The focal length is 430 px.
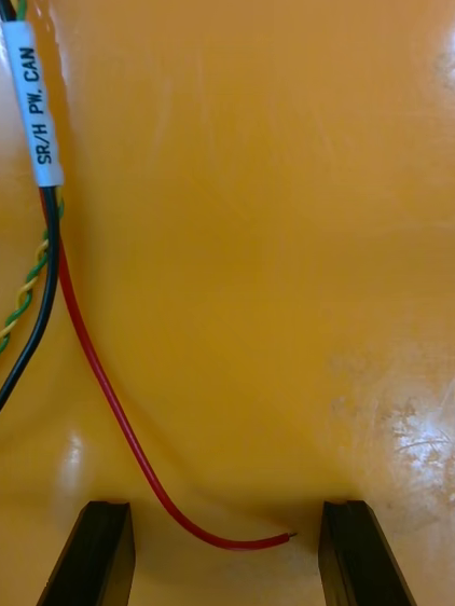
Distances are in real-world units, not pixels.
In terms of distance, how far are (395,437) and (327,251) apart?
0.045 metres

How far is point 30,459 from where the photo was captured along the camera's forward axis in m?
0.097

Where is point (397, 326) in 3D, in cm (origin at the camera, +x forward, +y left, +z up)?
(8.5, -3.4, -0.5)

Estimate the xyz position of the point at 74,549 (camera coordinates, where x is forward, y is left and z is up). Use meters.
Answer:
(0.085, 0.031, -0.050)

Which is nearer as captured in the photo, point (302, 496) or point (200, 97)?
point (200, 97)

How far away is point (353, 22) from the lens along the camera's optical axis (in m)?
0.069

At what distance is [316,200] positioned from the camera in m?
0.078

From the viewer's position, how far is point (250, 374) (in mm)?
89

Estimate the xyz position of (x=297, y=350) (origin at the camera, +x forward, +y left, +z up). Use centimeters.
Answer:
(8.7, -1.4, -1.0)

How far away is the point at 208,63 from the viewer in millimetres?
72

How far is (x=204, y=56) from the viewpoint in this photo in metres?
0.071

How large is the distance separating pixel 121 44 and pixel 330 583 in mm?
113

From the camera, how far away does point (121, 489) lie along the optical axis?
99 millimetres

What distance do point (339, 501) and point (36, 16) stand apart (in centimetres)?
11.4

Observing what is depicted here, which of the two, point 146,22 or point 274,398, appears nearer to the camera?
point 146,22

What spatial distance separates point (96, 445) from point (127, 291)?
0.124ft

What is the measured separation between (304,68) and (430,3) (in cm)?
2.2

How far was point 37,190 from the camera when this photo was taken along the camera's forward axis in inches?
3.10

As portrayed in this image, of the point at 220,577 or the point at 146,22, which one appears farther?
the point at 220,577

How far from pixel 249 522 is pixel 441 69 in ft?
0.334

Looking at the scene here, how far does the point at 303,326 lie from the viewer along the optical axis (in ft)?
0.281
